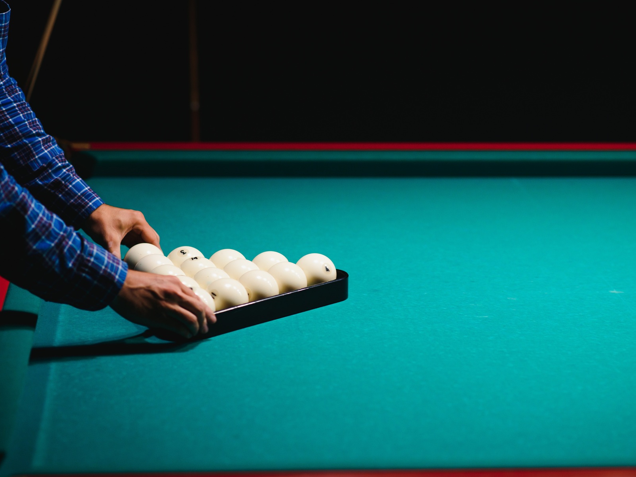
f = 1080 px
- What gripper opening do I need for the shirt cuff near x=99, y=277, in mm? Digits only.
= 80
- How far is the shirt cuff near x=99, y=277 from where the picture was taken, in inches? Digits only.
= 71
